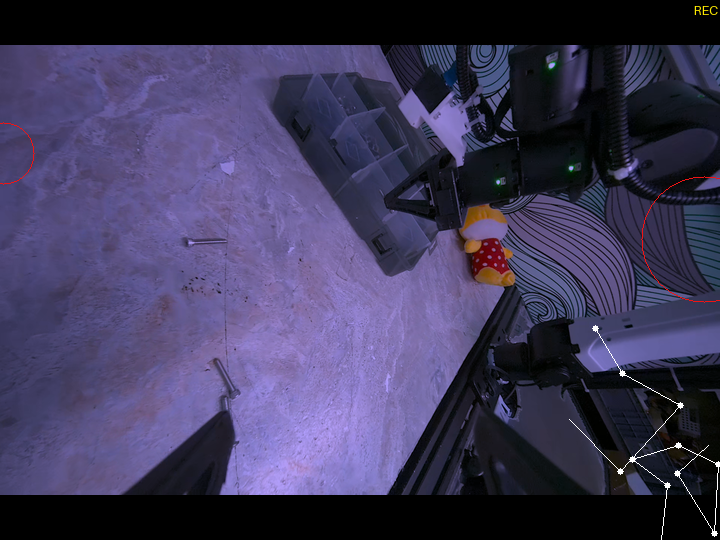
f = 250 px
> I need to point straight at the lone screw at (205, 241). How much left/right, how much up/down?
15 cm left, 0 cm up
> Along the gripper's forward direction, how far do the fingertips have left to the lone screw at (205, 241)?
17 cm
